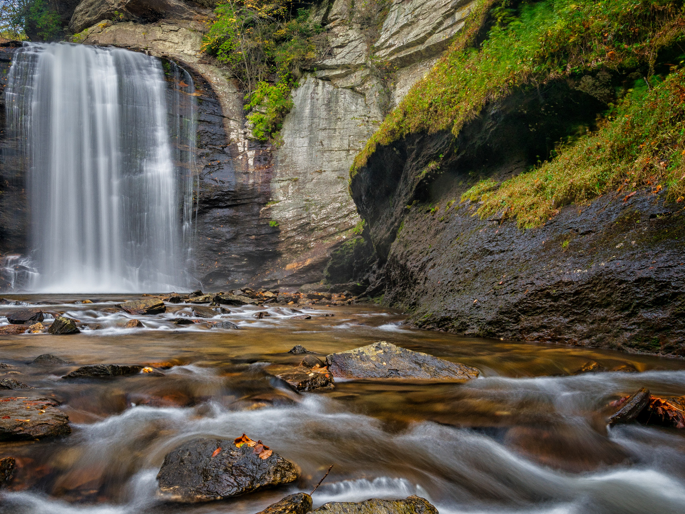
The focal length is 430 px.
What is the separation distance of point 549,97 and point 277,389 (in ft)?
18.4

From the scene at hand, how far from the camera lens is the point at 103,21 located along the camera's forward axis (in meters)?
20.1

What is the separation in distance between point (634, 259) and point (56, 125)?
60.5 ft

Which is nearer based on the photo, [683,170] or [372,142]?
[683,170]

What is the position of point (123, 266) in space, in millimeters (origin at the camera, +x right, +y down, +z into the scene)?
(-8511, 389, 15877)

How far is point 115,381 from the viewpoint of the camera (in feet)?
11.8

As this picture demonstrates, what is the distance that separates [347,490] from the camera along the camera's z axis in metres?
2.21

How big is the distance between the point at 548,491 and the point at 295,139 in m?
16.2

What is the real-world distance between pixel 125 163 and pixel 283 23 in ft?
31.0

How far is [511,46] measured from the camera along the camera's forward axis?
23.7 feet

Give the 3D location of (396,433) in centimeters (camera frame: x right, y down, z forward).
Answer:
(33, 113, 289)

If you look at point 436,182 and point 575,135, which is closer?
point 575,135

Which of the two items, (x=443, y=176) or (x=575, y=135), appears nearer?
(x=575, y=135)

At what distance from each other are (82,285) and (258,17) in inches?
539

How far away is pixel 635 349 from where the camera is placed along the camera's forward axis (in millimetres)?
4601

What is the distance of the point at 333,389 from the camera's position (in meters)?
3.72

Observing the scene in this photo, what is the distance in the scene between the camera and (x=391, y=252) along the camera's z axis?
9669 millimetres

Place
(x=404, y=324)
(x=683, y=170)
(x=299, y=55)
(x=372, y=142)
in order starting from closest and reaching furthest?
(x=683, y=170) → (x=404, y=324) → (x=372, y=142) → (x=299, y=55)

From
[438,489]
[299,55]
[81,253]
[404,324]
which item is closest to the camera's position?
[438,489]

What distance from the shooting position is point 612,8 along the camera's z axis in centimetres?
600

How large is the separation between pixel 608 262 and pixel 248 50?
1818 centimetres

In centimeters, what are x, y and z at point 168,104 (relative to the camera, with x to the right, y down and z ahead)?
(-733, -638, 1728)

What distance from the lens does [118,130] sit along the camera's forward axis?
16.4 m
